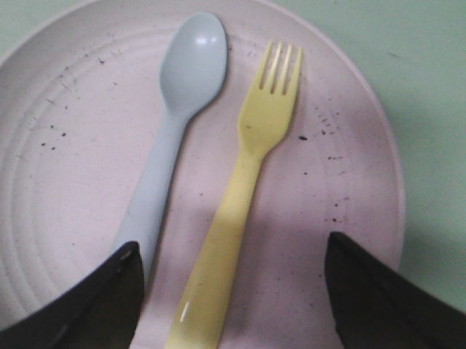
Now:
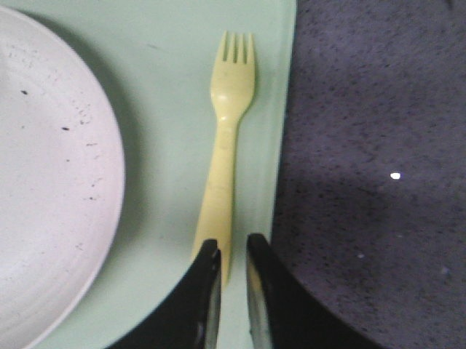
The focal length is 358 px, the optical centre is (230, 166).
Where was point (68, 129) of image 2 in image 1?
[306, 139]
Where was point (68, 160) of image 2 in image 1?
[306, 173]
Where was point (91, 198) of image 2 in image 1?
[334, 219]
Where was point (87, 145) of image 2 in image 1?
[330, 158]
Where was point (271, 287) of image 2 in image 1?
on the gripper
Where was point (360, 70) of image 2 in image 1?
out of view
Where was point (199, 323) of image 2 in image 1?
on the gripper
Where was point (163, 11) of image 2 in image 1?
[408, 18]
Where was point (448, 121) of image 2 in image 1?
out of view
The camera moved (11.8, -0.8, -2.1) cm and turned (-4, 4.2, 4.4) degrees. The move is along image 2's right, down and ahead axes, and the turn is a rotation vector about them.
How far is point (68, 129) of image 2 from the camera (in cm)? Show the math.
Same point in image 1: (306, 139)
Lens distortion: small
Corrected for the turn = (306, 139) rotated by (4, -4.2, -4.4) degrees = (276, 109)
Parallax in x = 276 - 68 = 208 px
Pixels from centre = 276 - 230 = 46 px
Depth = (focal length * move right - pixels from centre * move ahead) / parallax = (358 * 11.8 - 46 * (-2.1)) / 208 = (4224.4 - (-96.6)) / 208 = 4321 / 208 = 20.8 cm
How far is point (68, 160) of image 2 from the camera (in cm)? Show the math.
Same point in image 1: (306, 173)
Lens distortion: small
Corrected for the turn = (306, 173) rotated by (4, -4.2, -4.4) degrees = (278, 143)
Parallax in x = 278 - 68 = 210 px
Pixels from centre = 278 - 230 = 48 px
Depth = (focal length * move right - pixels from centre * move ahead) / parallax = (358 * 11.8 - 48 * (-2.1)) / 210 = (4224.4 - (-100.8)) / 210 = 4325.2 / 210 = 20.6 cm
